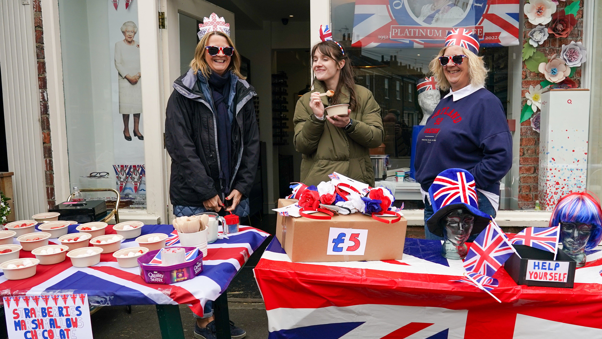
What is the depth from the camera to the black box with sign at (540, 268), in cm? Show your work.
Opposite edges: (504, 262), (575, 272)
True size across the view ≈ 26.8 cm
Size in pixels = sqrt((575 - 504)^2 + (272 - 262)^2) = 72 px
Focal length ≈ 510 px
Depth = focal length * true size / size in pixels = 510 * 26.8 / 72 = 189.8 cm
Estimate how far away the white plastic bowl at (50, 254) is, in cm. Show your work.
Opposite edges: (32, 253), (68, 250)
True size across the view ≈ 14.3 cm
Size in pixels = sqrt((68 - 32)^2 + (253 - 250)^2) = 36 px
Depth = focal length * true size / size in pixels = 510 * 14.3 / 36 = 202.6 cm
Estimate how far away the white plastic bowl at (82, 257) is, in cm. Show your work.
Opposite edges: (67, 255), (101, 253)
True size across the view ≈ 13.2 cm
Size in pixels = sqrt((101 - 67)^2 + (255 - 253)^2) = 34 px
Depth = focal length * true size / size in pixels = 510 * 13.2 / 34 = 198.0 cm
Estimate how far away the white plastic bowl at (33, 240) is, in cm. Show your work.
Opposite edges: (20, 245), (50, 233)
True size across the view ≈ 13.3 cm
Size in pixels = sqrt((50 - 20)^2 + (245 - 233)^2) = 32 px
Depth = focal length * true size / size in pixels = 510 * 13.3 / 32 = 212.0 cm
